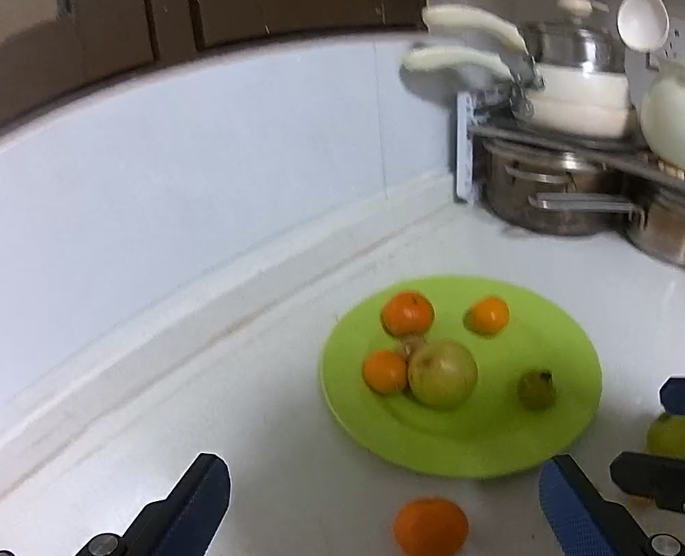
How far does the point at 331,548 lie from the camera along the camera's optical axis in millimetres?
215

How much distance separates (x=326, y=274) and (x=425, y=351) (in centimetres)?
21.4

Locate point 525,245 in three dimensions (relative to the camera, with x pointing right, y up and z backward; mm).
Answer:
(223, 45, -487)

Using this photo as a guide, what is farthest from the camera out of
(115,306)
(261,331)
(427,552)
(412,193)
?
(412,193)

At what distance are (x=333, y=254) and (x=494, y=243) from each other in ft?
0.647

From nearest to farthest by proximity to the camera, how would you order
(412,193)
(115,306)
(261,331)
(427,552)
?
1. (427,552)
2. (115,306)
3. (261,331)
4. (412,193)

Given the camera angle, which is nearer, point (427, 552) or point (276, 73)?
point (427, 552)

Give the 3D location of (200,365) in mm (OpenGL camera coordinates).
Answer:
(-133, -78, -373)

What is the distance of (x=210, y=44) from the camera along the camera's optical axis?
0.367 meters

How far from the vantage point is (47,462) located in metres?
0.286

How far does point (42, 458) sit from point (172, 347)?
0.548ft

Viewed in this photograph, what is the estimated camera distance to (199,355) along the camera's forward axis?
385 mm

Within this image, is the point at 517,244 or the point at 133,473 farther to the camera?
the point at 517,244

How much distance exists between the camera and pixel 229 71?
1.092 feet

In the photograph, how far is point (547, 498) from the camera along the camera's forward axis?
0.302ft

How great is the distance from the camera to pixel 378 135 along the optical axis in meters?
0.481

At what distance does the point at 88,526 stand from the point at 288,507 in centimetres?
16.3

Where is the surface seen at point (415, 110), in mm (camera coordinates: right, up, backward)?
(88, 218, -507)

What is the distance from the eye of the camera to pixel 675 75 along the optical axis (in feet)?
1.006

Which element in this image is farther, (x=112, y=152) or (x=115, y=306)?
(x=115, y=306)

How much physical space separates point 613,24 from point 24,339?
0.731 m

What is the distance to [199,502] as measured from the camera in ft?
0.284

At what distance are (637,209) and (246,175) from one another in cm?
44.9
